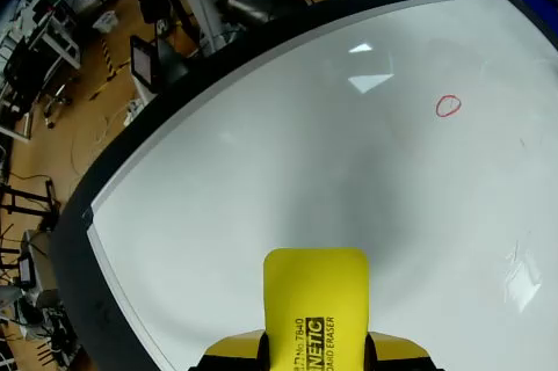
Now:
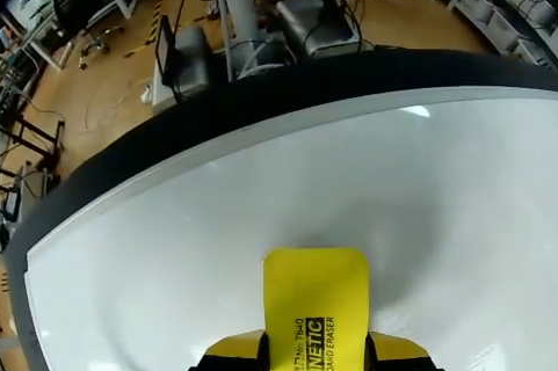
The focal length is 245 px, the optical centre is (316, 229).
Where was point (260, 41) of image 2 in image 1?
[229, 31]
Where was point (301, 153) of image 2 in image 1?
[354, 33]
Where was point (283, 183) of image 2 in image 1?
[353, 46]
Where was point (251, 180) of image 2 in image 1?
[333, 47]
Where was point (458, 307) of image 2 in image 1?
[478, 95]
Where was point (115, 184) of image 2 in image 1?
[216, 79]
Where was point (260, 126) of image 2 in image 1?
[323, 26]
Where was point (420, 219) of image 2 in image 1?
[432, 53]
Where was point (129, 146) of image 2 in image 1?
[218, 59]
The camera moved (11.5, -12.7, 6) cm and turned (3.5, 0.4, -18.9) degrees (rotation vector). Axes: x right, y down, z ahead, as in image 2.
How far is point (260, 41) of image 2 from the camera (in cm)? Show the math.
Match in image 1: (229, 31)
Lens distortion: too large to triangulate
Estimated depth ≈ 67.7 cm
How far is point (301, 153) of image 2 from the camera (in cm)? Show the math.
Match in image 1: (354, 33)
Lens distortion: too large to triangulate
Estimated depth ≈ 15.5 cm
